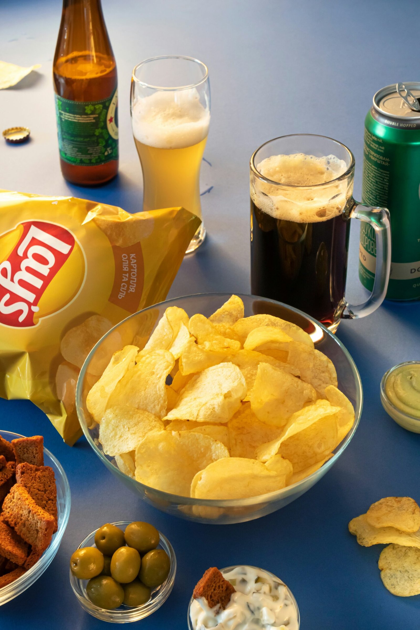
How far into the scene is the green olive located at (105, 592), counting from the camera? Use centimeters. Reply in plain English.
56.2 cm, roughly.

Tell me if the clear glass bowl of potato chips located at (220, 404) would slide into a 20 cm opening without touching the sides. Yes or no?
Yes

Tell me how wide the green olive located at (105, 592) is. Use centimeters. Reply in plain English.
1.7 cm

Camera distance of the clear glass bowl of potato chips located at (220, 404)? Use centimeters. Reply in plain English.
58.3 cm or so.

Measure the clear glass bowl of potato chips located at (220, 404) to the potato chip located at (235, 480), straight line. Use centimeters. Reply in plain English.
Close to 5.0 cm.

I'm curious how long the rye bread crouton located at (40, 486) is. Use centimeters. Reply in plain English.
Roughly 4.3 cm.

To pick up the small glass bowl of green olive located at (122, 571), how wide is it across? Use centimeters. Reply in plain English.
Approximately 6.0 cm.

